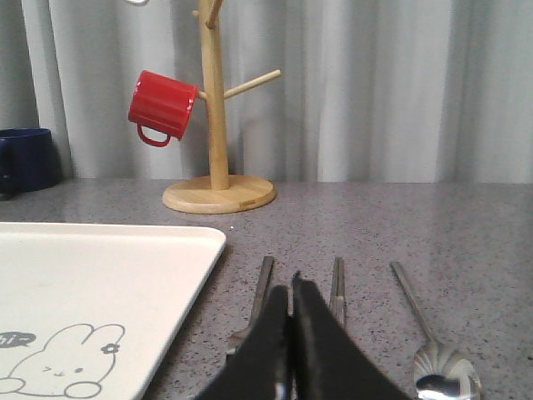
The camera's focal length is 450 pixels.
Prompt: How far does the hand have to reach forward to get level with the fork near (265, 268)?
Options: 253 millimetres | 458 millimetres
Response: 253 millimetres

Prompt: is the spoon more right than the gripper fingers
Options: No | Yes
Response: Yes

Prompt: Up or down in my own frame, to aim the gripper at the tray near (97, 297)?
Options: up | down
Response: down

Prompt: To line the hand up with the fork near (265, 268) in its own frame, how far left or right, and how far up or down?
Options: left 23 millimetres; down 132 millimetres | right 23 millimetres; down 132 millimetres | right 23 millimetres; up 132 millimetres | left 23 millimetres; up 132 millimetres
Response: left 23 millimetres; down 132 millimetres

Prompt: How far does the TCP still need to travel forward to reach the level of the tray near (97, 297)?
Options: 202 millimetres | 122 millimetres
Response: 202 millimetres

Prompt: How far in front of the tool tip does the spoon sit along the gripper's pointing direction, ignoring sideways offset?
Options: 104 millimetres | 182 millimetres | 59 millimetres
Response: 104 millimetres

